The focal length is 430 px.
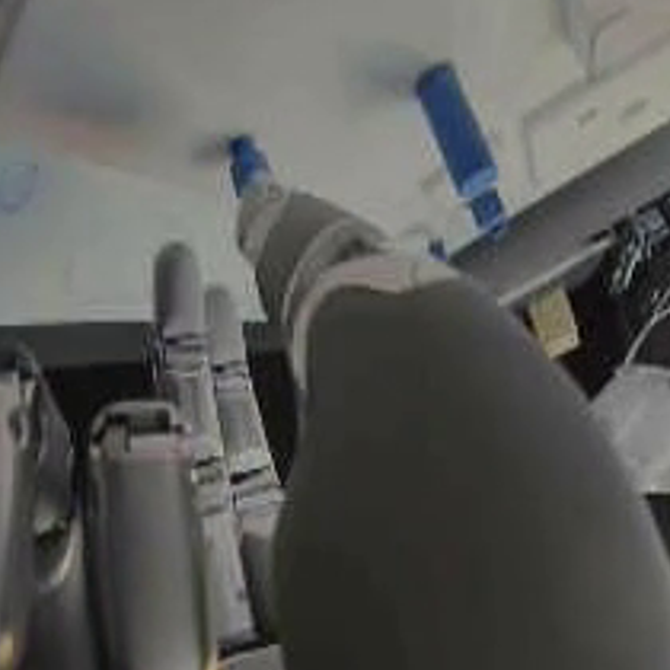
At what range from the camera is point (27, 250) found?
15.2 centimetres

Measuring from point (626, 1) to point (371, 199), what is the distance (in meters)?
0.153

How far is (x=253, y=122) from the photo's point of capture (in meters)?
0.139

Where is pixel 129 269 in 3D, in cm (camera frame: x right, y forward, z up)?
(-10.4, 20.2, 2.8)

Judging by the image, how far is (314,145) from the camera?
165 millimetres

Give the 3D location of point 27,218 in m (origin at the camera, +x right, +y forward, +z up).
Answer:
(-0.117, 0.139, 0.038)

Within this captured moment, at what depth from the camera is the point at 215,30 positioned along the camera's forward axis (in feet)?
0.338

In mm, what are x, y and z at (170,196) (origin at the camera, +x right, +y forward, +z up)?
(-69, 171, 48)

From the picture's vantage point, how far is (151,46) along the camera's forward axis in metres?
0.097

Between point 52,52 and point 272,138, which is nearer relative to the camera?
point 52,52

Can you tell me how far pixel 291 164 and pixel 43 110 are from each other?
0.317ft

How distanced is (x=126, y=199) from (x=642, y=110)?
343 millimetres

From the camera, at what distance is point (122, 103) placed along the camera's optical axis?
0.351 feet

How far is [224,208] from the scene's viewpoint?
7.83 inches

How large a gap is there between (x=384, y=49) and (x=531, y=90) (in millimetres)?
112

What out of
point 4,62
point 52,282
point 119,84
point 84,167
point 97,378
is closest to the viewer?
point 4,62

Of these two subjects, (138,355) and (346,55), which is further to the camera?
(138,355)

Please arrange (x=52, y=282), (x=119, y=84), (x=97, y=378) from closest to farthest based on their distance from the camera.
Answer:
1. (x=119, y=84)
2. (x=52, y=282)
3. (x=97, y=378)

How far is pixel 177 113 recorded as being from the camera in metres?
0.120

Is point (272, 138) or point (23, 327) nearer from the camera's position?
point (272, 138)

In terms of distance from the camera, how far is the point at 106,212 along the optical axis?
159mm

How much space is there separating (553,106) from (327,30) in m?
0.167

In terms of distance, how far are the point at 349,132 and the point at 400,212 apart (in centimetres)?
11.1
